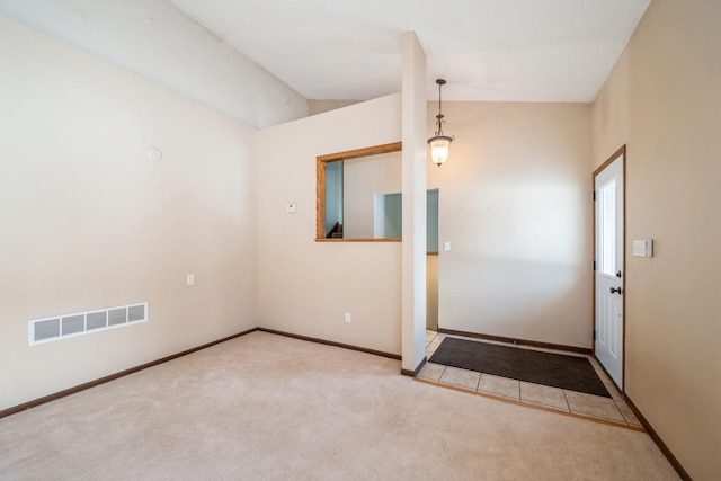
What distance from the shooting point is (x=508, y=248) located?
3.81 metres

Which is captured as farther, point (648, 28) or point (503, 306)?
point (503, 306)

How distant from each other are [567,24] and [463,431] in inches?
123

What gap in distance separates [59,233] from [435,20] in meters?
3.54

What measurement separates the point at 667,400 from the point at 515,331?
202cm

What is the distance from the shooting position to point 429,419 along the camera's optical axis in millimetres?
2127

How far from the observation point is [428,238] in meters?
5.80

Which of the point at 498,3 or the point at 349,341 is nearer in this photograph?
the point at 498,3

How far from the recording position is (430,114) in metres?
4.24

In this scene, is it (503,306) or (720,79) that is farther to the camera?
(503,306)

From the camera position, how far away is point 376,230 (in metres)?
5.02

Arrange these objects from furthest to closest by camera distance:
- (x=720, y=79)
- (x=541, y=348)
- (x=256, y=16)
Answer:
(x=541, y=348), (x=256, y=16), (x=720, y=79)

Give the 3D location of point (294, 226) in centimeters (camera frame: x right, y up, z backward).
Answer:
(-87, 18, -390)

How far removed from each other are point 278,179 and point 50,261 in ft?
7.78

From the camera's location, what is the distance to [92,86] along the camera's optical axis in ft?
8.34

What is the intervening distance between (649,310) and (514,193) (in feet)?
6.72

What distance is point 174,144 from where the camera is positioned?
315cm

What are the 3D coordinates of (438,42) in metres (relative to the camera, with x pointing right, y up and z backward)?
(0.73, 1.86, -2.79)

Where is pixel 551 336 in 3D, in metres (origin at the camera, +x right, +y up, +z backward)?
(2.33, -1.17, -3.62)

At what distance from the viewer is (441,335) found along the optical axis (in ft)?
13.5

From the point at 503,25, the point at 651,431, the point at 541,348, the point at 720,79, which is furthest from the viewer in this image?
the point at 541,348

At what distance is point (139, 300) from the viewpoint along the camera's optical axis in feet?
9.43

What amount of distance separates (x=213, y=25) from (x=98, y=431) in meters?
3.98
